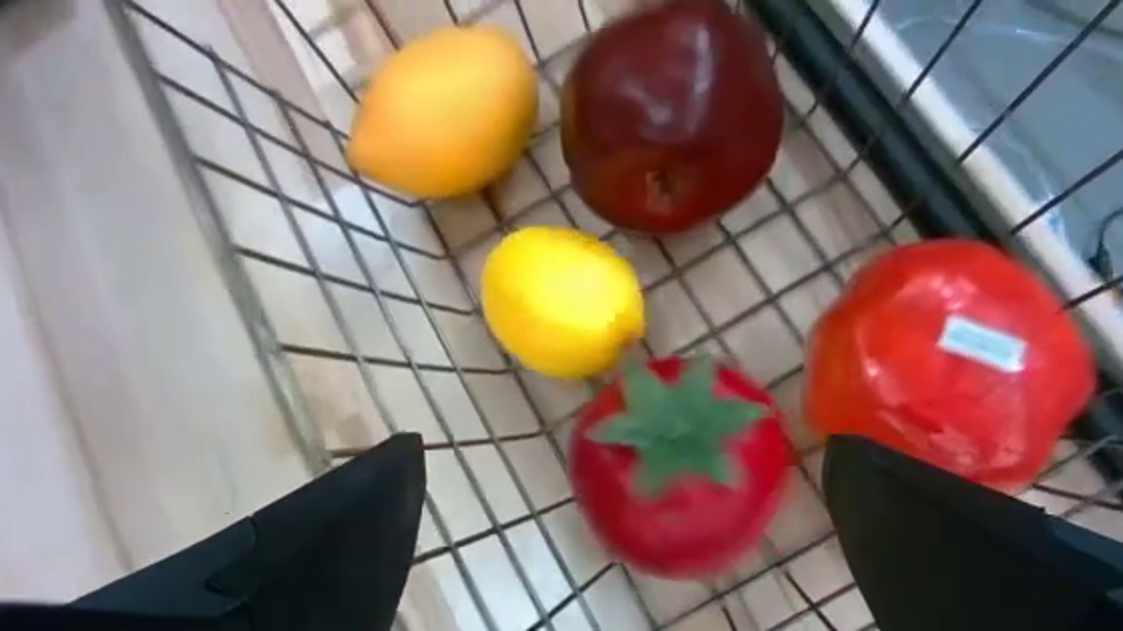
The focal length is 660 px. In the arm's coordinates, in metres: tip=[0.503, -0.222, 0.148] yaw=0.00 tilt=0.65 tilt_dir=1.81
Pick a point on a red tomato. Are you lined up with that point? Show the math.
Red tomato: pixel (682, 467)
Where the gripper would land if lowered vertically: (668, 497)
Offset right in the picture ≈ 0.004 m
Offset up in the picture ≈ 0.009 m
Picture right, in the arm's axes = (cos(yaw), sin(yaw)) = (cos(0.00), sin(0.00)) = (1.000, 0.000)
Picture up, in the arm's axes = (-sin(yaw), cos(yaw)) = (0.000, 1.000)
Move = offset right × picture right + offset up × picture up = 0.004 × (1.000, 0.000) + 0.009 × (0.000, 1.000) = (0.004, 0.009) m
Goal = tip + move = (0.503, -0.222) + (0.004, 0.009) = (0.507, -0.213) m
Length of the move = √(0.004² + 0.009²) = 0.010 m
Lined up (within 0.02 m)? 0.010 < 0.02, so yes
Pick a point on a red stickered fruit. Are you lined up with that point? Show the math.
Red stickered fruit: pixel (953, 362)
Where the gripper would land if lowered vertically: (668, 497)
Offset right in the picture ≈ 0.079 m
Offset up in the picture ≈ 0.036 m
Picture right, in the arm's axes = (cos(yaw), sin(yaw)) = (cos(0.00), sin(0.00)) = (1.000, 0.000)
Picture up, in the arm's axes = (-sin(yaw), cos(yaw)) = (0.000, 1.000)
Move = offset right × picture right + offset up × picture up = 0.079 × (1.000, 0.000) + 0.036 × (0.000, 1.000) = (0.079, 0.036) m
Goal = tip + move = (0.503, -0.222) + (0.079, 0.036) = (0.582, -0.186) m
Length of the move = √(0.079² + 0.036²) = 0.087 m
Lined up (within 0.02 m)? 0.087 ≥ 0.02, so no
